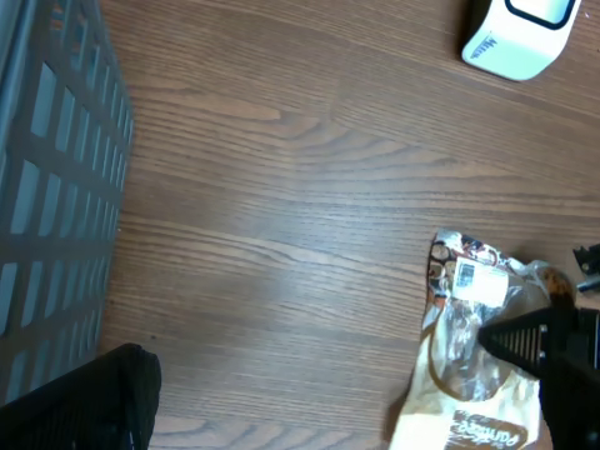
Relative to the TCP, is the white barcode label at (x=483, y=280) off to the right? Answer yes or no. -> yes
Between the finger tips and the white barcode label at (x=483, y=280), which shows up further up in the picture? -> The white barcode label at (x=483, y=280) is further up in the picture.
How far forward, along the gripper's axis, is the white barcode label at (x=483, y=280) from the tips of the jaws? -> In the pointing direction, the distance still to close between the jaws and the white barcode label at (x=483, y=280) is 27.9 cm.
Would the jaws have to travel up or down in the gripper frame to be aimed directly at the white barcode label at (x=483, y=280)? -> To aim directly at the white barcode label at (x=483, y=280), the end effector must shift, in its own frame, down.
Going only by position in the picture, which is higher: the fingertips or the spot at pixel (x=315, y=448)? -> In the picture, the fingertips appear higher than the spot at pixel (x=315, y=448).
